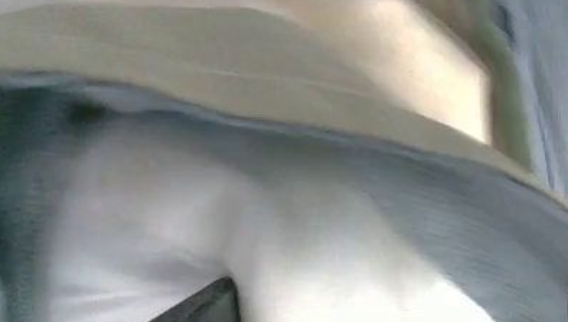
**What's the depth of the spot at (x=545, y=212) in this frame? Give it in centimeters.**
approximately 12.4 cm

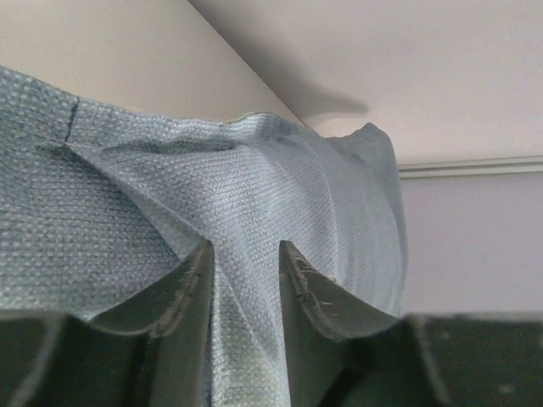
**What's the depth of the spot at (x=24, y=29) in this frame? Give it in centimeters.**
approximately 25.7 cm

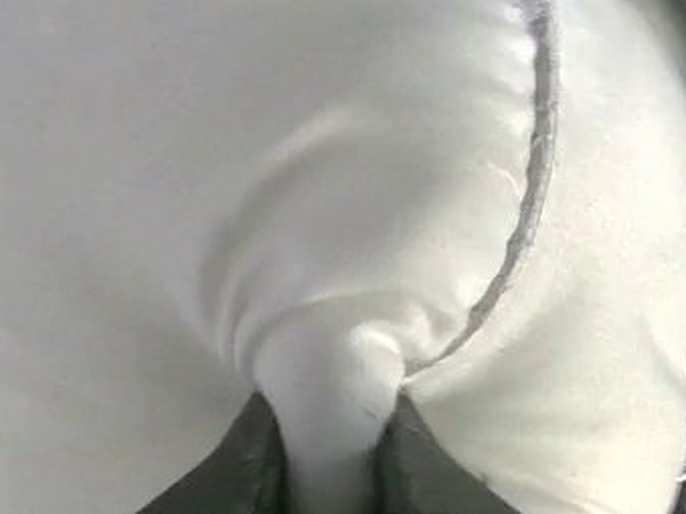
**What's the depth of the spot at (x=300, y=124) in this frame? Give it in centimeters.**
approximately 15.2 cm

